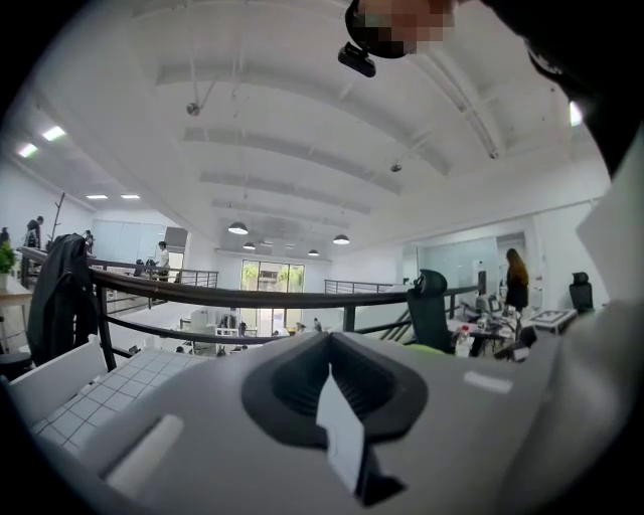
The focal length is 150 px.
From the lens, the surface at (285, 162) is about 3.01 m away.
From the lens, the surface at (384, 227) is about 4.44 m away.
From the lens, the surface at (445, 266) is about 4.15 m away.
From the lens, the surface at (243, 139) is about 2.29 m away.
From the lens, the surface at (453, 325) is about 1.06 m away.
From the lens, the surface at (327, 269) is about 6.35 m away.
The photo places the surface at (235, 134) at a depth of 2.15 m.
